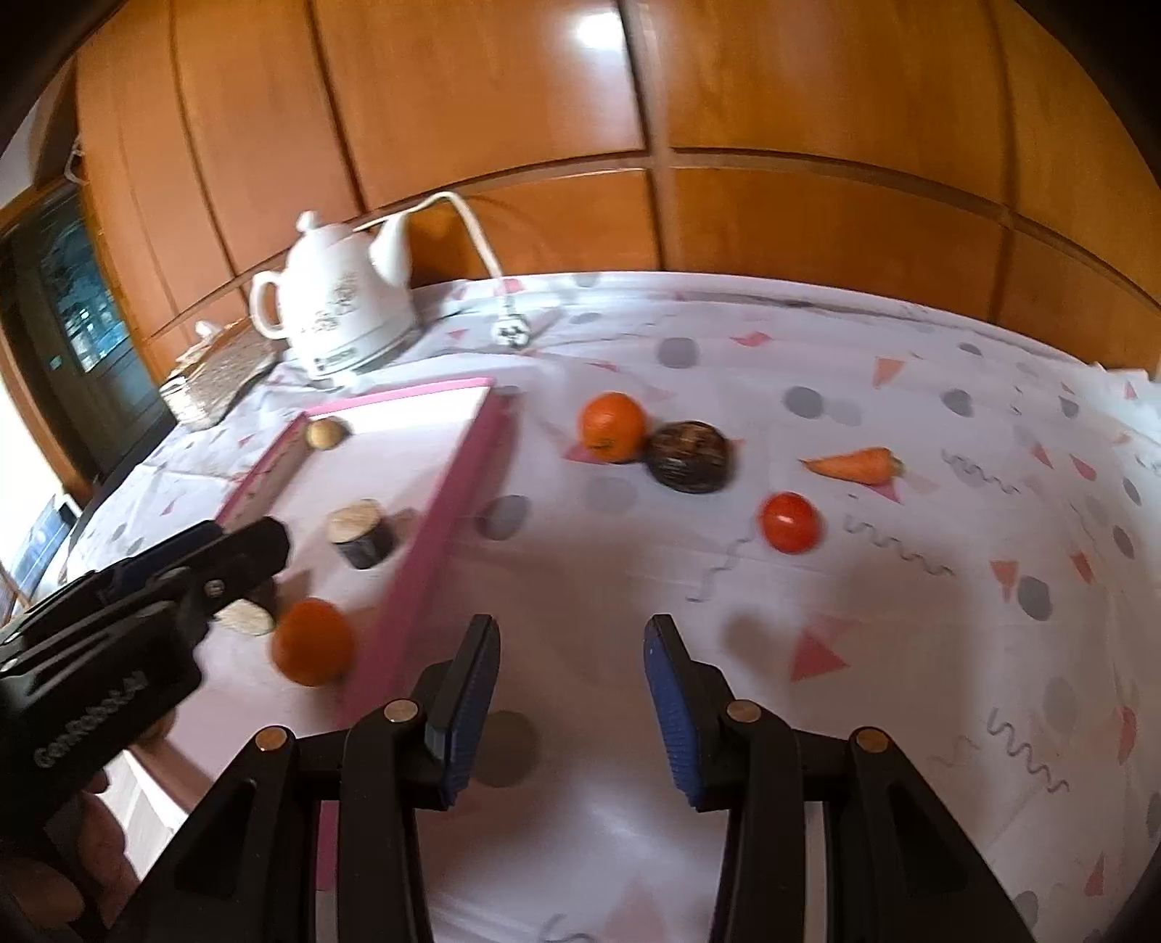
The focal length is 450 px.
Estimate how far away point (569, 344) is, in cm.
34.4
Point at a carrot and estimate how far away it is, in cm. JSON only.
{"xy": [868, 466], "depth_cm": 20.7}
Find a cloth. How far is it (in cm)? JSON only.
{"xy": [941, 581], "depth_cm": 16.1}
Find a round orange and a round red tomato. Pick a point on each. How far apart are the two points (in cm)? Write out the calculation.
Round orange: pixel (610, 423), depth ≈ 23.4 cm
Round red tomato: pixel (792, 525), depth ≈ 18.3 cm
Offset in the image plane ≈ 9.4 cm
Depth offset = 23.4 - 18.3 = 5.1 cm
Total distance = √(offset in the image plane² + depth offset²) = √(9.4² + 5.1²) = 10.7 cm
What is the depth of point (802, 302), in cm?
36.3
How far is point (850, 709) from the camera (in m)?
0.14
